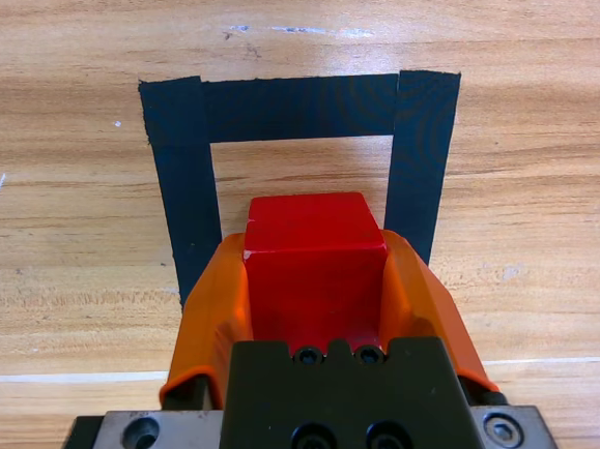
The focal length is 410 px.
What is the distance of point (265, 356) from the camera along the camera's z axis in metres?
0.078

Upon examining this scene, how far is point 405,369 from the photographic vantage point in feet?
0.246

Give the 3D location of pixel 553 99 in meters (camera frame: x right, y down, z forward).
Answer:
(0.084, -0.041, 0.136)

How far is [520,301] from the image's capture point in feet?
0.583

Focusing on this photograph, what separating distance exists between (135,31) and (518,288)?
17.4 cm

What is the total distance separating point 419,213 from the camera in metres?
0.155

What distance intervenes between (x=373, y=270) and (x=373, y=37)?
0.071 meters

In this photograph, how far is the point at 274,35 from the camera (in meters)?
0.123

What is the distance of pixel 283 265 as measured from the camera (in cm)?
11.5

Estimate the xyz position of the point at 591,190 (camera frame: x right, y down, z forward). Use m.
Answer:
(0.108, -0.012, 0.153)

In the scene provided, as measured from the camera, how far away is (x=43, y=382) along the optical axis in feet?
0.623

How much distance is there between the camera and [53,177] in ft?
0.463

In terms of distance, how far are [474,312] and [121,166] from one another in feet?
0.510

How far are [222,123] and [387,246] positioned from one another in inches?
2.63

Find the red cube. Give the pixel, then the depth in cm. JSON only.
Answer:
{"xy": [312, 267], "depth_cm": 11.6}

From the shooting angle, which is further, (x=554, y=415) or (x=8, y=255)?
(x=554, y=415)

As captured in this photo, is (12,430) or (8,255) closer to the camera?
(8,255)

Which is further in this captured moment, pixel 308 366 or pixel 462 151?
pixel 462 151
